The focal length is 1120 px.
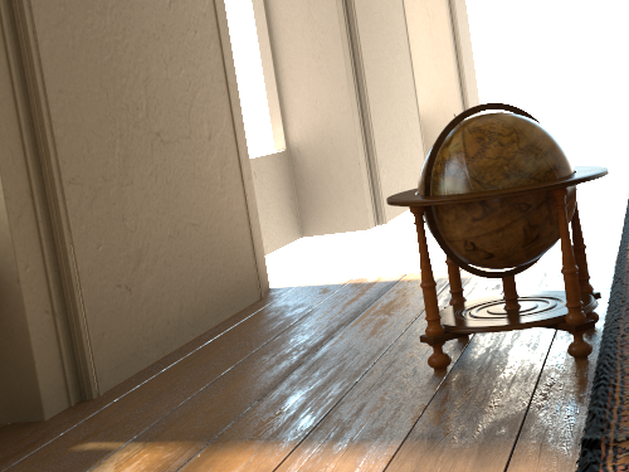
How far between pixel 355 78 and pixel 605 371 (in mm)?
8932

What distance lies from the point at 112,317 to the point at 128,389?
51 cm

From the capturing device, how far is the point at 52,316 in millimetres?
6753

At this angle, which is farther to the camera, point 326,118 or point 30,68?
point 326,118

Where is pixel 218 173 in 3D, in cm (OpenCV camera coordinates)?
(-80, -52, 926)

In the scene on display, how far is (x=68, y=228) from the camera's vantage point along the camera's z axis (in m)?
6.87

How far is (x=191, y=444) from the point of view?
5570 millimetres

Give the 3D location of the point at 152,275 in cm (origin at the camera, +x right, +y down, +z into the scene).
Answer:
(-114, 28, 790)

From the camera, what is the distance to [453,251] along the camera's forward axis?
20.8 feet

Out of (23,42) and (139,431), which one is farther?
(23,42)

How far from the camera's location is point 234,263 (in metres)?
9.37

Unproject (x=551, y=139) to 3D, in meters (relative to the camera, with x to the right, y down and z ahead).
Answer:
(1.33, -0.54, 6.22)

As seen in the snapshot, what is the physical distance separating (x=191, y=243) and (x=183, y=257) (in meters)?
0.21

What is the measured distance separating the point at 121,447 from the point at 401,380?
1.58 m

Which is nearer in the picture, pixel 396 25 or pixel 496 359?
pixel 496 359

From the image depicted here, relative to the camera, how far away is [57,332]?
678 centimetres

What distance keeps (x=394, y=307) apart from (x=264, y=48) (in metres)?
6.36

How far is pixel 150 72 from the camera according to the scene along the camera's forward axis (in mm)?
8231

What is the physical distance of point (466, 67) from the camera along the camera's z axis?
22001mm

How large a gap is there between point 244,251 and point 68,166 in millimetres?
2876

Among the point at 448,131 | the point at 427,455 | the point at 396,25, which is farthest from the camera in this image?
the point at 396,25

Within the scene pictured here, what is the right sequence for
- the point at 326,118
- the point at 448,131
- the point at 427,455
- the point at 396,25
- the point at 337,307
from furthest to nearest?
the point at 396,25 → the point at 326,118 → the point at 337,307 → the point at 448,131 → the point at 427,455

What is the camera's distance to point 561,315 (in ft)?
20.1
